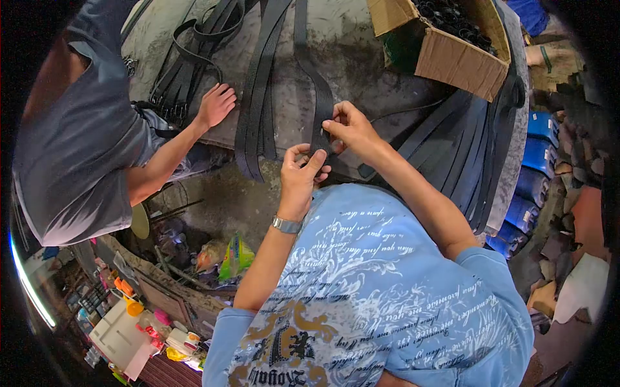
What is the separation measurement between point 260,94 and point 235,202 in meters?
1.092

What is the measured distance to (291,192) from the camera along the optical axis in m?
0.350

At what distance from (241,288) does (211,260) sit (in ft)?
3.152

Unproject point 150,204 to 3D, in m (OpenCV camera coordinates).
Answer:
(-1.384, 0.011, 1.260)

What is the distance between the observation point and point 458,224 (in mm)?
283

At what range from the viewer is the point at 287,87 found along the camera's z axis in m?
0.457

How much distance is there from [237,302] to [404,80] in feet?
2.148

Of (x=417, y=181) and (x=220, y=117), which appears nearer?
(x=417, y=181)

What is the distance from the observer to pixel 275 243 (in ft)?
1.142

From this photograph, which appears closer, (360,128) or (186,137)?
(360,128)

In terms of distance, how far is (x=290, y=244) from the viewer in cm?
35.9

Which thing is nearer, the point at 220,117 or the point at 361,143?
the point at 361,143

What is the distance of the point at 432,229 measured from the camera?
31.4 centimetres

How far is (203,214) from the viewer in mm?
1460

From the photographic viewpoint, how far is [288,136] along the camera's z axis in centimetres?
49.0

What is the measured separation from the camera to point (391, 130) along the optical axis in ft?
1.539

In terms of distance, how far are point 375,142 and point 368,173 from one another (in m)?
0.198

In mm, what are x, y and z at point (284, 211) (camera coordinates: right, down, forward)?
(-52, 16, 348)

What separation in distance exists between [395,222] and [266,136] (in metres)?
0.387

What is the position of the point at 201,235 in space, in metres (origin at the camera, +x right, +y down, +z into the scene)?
(-0.966, 0.279, 1.506)

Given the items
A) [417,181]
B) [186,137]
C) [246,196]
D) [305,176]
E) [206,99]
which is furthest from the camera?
[246,196]

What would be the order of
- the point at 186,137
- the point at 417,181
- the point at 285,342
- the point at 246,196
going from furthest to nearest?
the point at 246,196 → the point at 186,137 → the point at 417,181 → the point at 285,342

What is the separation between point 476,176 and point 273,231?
0.577m
